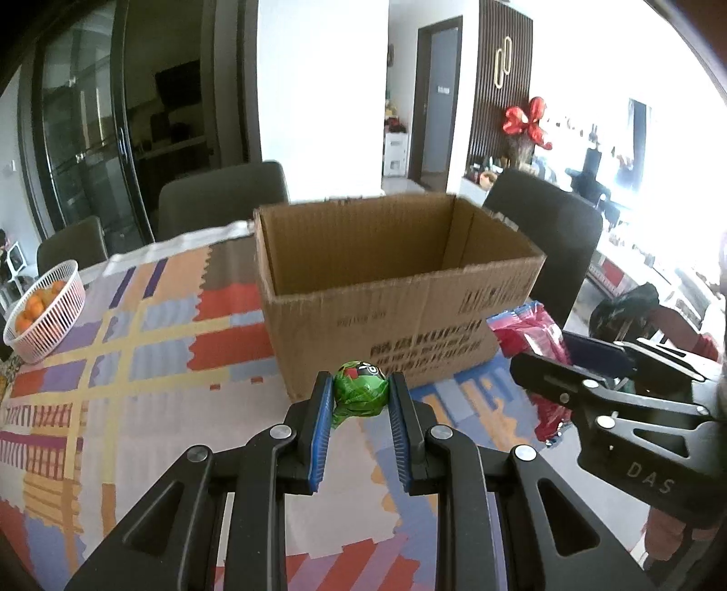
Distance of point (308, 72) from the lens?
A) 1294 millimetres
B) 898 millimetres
B) 898 millimetres
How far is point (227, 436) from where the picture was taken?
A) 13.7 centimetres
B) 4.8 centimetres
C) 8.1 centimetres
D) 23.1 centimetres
D) 23.1 centimetres
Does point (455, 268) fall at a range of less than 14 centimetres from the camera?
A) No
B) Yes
A) No
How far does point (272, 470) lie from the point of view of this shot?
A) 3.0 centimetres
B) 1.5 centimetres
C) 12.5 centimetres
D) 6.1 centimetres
D) 6.1 centimetres
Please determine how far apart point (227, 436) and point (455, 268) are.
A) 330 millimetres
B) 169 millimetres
A) 330 millimetres
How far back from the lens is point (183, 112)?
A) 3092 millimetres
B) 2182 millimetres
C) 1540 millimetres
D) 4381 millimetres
B) 2182 millimetres
